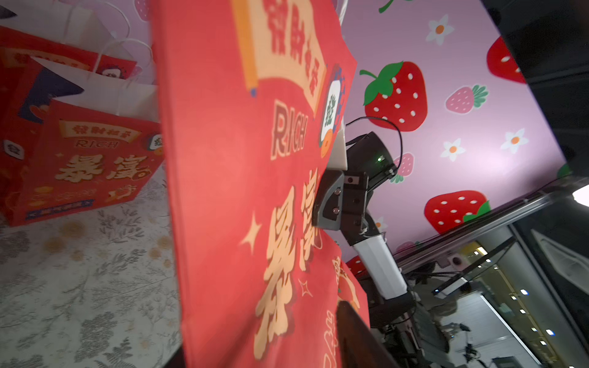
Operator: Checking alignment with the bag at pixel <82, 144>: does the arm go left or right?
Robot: left
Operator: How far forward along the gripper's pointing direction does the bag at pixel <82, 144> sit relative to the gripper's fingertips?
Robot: 25.5 cm
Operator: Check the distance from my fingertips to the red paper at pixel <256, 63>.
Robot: 9.2 cm
